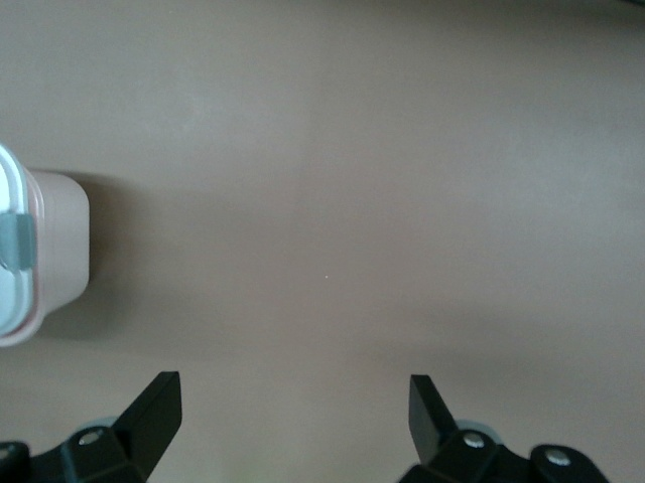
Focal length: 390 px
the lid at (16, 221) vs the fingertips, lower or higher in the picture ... higher
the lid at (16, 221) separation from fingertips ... 444 mm
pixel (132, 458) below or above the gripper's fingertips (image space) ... below
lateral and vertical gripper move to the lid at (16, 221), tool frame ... left by 336 mm, up by 52 mm
